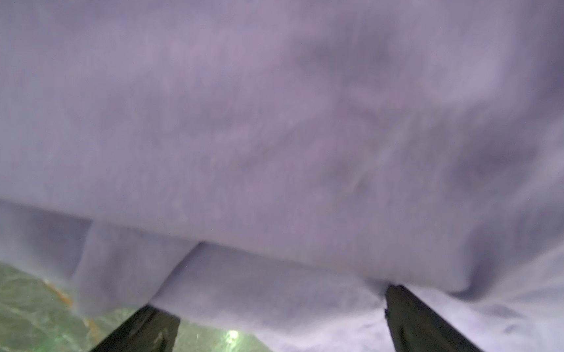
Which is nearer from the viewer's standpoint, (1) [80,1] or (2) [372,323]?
(1) [80,1]

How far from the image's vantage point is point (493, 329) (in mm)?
109

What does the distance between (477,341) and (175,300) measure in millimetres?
145

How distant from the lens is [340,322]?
0.331ft

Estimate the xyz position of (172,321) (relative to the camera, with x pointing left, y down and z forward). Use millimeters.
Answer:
(44, 55, 90)

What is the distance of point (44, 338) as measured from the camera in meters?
0.100

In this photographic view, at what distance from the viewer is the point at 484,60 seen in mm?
65

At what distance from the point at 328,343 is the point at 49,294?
0.408ft

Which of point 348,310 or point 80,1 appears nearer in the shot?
point 80,1

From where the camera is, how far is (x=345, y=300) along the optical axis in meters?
0.097

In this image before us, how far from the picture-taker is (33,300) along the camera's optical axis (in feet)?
0.305

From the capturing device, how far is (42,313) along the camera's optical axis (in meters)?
0.096

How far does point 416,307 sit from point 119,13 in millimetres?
125

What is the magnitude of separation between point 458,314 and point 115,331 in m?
0.140

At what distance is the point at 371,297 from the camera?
9.8 centimetres

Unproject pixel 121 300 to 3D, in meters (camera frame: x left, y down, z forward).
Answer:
(0.056, 0.041, 0.078)
